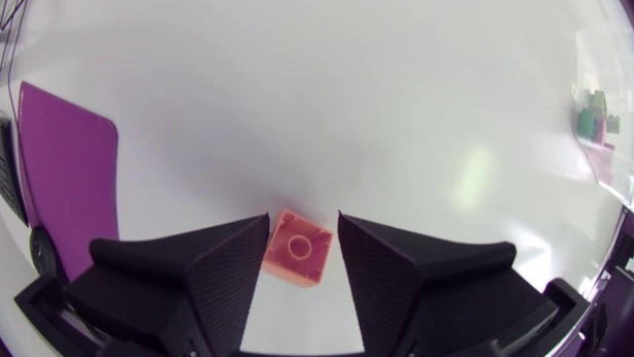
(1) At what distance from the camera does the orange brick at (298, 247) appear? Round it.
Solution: 0.11 meters
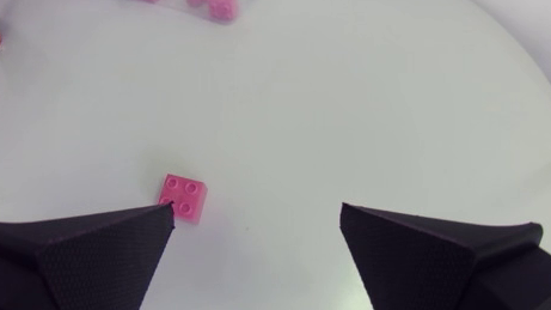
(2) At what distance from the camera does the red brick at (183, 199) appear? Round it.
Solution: 0.20 meters
